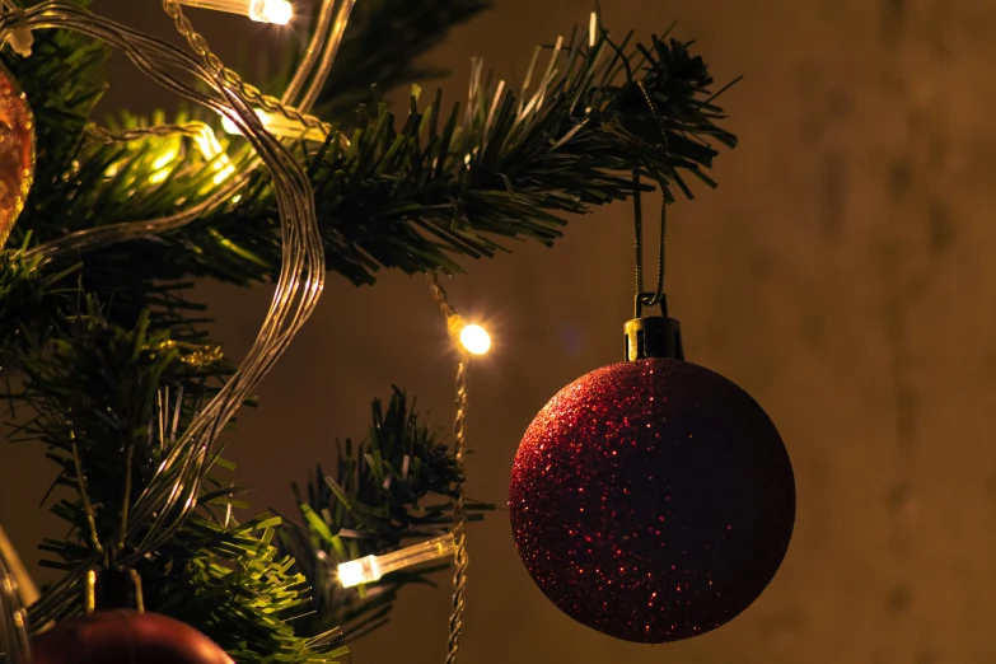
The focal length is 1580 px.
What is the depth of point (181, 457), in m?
0.30
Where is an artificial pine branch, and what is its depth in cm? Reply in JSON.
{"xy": [439, 173], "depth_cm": 34.5}
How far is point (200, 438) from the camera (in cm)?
29.3
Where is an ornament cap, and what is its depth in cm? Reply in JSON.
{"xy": [653, 335], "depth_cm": 33.5}
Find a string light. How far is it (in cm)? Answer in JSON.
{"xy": [393, 561], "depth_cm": 34.0}
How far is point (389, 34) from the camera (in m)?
0.40
